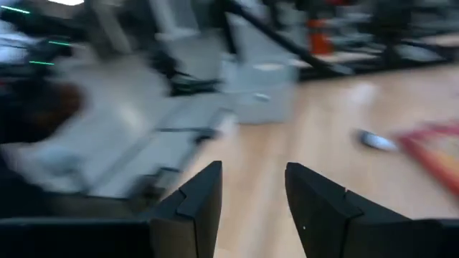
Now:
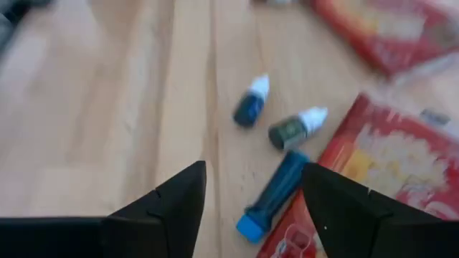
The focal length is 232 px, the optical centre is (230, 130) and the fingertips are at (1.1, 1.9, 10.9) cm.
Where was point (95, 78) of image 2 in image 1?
[235, 190]
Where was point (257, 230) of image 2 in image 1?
out of view
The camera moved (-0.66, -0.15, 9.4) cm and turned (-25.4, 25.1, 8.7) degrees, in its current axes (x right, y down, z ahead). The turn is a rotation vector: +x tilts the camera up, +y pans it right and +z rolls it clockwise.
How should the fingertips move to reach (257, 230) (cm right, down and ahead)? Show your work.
Match in image 1: out of view, so can't triangulate
Depth by eye ≈ 14.0 cm
Right of the camera = (x - centre x) * depth / focal length = (257 - 230) * 14.0 / 232 = 1.6 cm
Down from the camera = (y - centre y) * depth / focal length = (230 - 130) * 14.0 / 232 = 6.0 cm
From the fingertips = (right, down, depth) - fingertips = (1.6, 6.0, 14.0) - (1.1, 1.9, 10.9) = (0.5, 4.1, 3.1) cm
Is that point where the fingertips would close? no
